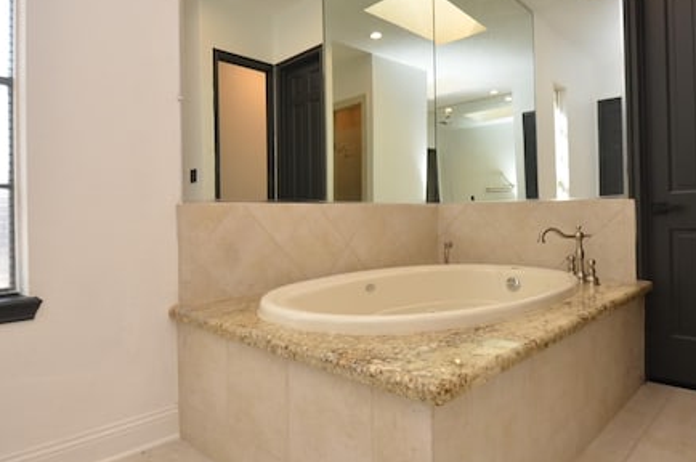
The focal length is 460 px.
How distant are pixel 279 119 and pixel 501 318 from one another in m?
1.41

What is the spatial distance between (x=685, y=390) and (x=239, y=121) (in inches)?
98.2

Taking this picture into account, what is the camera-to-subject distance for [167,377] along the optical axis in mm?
1800

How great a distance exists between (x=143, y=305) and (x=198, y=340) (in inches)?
9.9

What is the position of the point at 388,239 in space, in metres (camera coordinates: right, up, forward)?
(0.24, -0.05, 2.74)

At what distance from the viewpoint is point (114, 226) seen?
65.2 inches

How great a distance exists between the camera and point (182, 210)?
182cm

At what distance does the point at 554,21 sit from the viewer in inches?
104

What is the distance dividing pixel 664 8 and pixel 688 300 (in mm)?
1433

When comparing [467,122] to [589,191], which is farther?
[467,122]

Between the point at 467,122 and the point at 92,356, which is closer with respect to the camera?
the point at 92,356

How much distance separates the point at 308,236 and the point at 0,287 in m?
1.25

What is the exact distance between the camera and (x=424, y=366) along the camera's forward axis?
41.9 inches

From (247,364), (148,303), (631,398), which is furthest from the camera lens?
(631,398)

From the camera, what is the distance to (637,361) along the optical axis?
2314mm

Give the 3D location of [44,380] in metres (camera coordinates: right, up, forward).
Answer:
(-1.02, -0.50, 1.51)

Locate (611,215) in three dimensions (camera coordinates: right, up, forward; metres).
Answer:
(1.35, 0.08, 2.41)

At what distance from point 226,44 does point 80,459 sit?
1747 mm

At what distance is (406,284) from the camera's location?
249 cm

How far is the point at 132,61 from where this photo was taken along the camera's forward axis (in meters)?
1.70

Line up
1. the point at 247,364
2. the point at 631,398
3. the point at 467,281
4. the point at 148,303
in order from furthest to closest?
the point at 467,281 > the point at 631,398 > the point at 148,303 > the point at 247,364

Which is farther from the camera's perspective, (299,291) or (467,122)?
(467,122)

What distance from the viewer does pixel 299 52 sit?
2359mm
